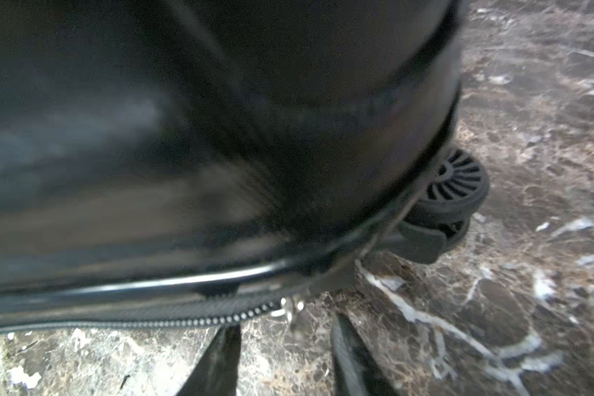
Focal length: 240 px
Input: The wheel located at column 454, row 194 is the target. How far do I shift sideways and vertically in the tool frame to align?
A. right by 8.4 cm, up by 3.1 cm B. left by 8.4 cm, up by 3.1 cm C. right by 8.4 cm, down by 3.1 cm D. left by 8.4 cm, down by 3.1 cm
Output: A
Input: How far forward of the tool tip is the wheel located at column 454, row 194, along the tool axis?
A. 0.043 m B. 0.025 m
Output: A
